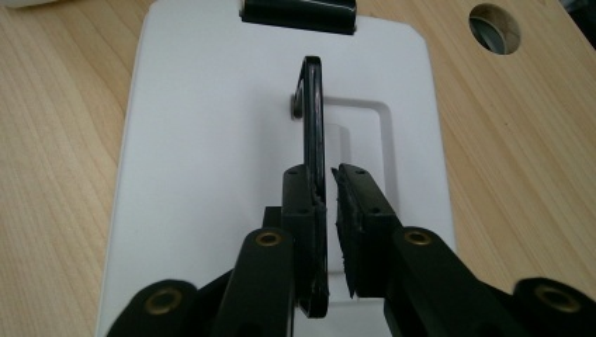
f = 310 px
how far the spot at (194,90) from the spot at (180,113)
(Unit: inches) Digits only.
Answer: 0.6
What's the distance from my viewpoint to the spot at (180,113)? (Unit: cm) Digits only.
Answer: 16.0
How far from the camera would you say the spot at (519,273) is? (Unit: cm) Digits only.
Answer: 20.2
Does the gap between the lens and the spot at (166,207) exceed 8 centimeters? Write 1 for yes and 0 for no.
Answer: 1
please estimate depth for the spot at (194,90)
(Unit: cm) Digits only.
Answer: 16.4
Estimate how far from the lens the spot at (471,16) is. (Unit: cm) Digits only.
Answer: 25.7
